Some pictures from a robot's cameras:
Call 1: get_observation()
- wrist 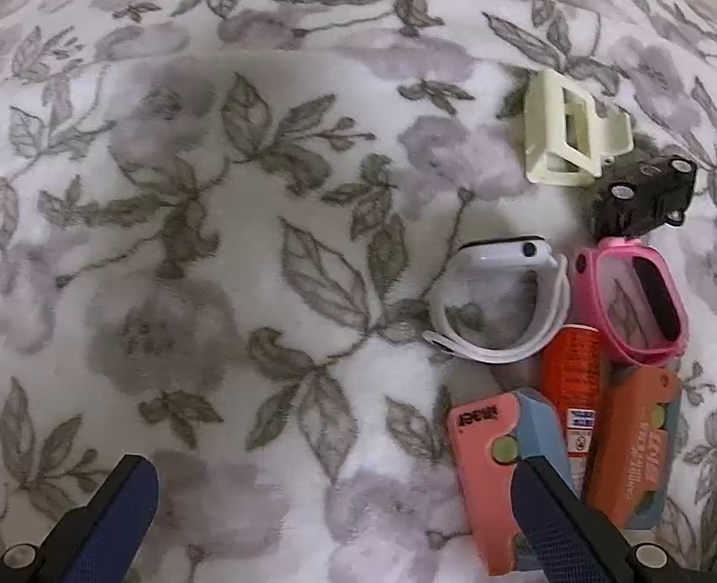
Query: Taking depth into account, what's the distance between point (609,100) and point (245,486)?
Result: 26.8 centimeters
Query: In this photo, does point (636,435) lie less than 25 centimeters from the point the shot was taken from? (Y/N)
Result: Y
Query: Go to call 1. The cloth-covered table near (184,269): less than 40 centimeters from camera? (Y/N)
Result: Y
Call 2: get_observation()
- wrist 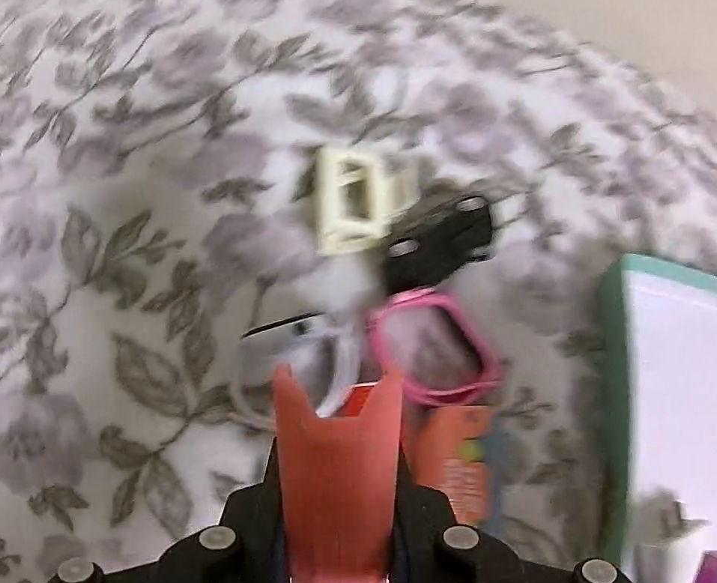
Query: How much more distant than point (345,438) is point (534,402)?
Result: 14.2 centimeters
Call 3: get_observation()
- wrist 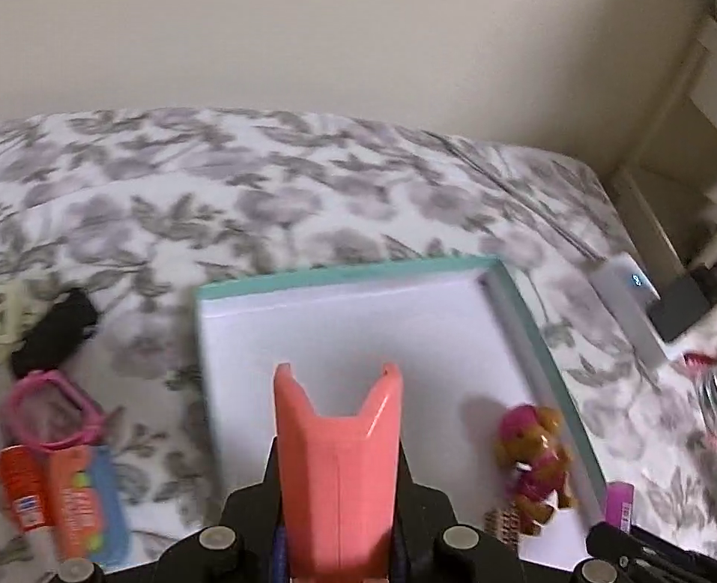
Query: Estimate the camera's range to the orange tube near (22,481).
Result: 18.8 centimeters
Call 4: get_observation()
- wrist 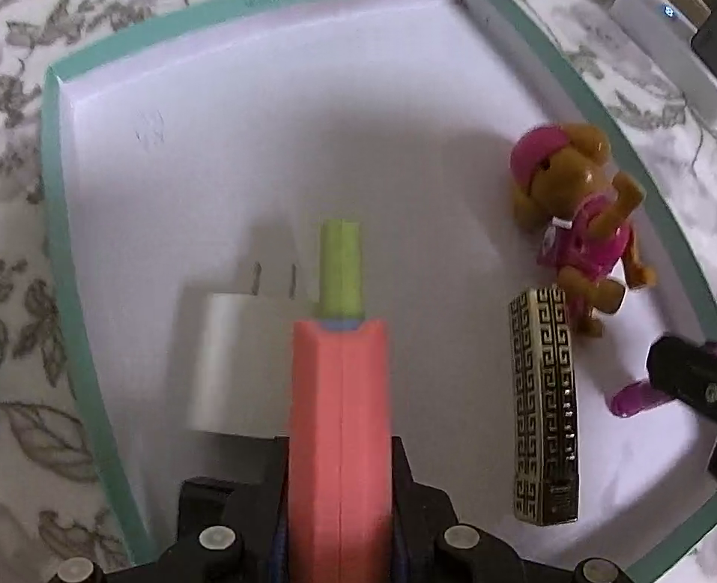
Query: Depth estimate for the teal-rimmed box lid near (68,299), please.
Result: 13.0 centimeters
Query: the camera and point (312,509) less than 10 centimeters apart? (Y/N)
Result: Y
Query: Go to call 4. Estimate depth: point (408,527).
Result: 8.2 centimeters
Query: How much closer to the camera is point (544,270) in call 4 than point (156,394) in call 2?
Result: 2.8 centimeters
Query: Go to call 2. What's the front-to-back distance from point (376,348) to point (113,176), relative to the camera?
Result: 3.9 centimeters
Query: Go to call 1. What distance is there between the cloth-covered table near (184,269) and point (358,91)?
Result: 11.9 centimeters
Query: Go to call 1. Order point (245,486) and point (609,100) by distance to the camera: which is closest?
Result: point (245,486)
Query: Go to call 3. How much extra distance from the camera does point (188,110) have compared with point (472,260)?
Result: 9.6 centimeters
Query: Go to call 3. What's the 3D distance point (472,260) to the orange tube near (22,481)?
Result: 33.6 centimeters
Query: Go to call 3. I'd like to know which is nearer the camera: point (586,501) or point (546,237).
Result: point (586,501)
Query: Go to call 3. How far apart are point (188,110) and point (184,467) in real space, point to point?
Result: 36.6 centimeters
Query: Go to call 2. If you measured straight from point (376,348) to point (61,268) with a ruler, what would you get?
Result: 17.8 centimeters
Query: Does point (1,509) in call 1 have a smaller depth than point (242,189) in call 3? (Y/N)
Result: Y
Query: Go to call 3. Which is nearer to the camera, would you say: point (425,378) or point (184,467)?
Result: point (184,467)
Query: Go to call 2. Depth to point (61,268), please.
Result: 21.8 centimeters
